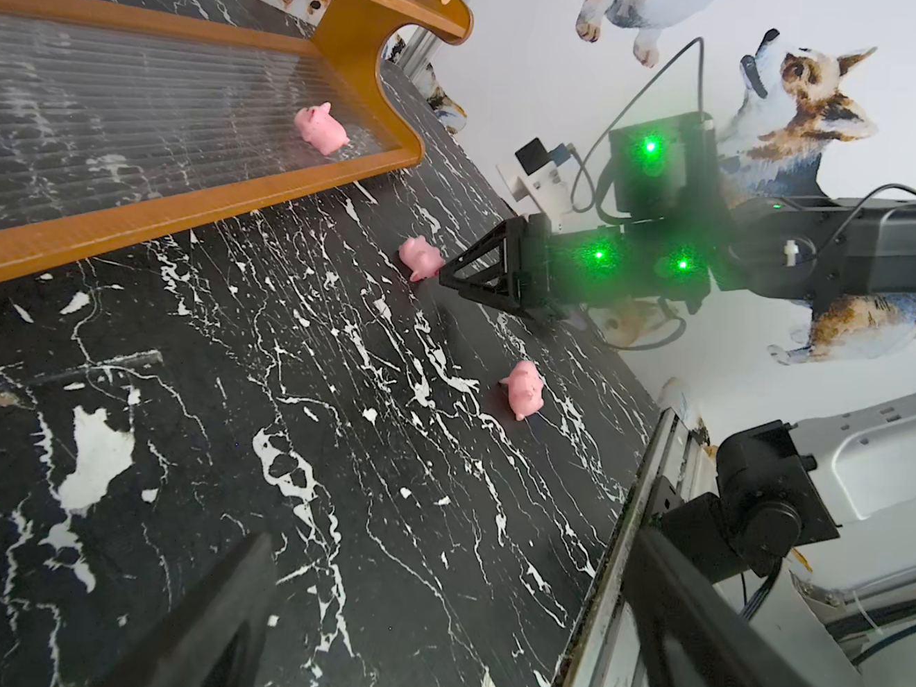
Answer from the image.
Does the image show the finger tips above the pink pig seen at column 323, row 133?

No.

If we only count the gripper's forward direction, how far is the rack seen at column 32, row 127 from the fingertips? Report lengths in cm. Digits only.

21.0

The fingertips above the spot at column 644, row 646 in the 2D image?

Yes.

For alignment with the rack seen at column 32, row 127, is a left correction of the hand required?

Yes.

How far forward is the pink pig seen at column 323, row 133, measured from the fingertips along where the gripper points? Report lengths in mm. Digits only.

370

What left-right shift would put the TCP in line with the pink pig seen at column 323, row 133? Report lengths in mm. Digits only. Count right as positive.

-117

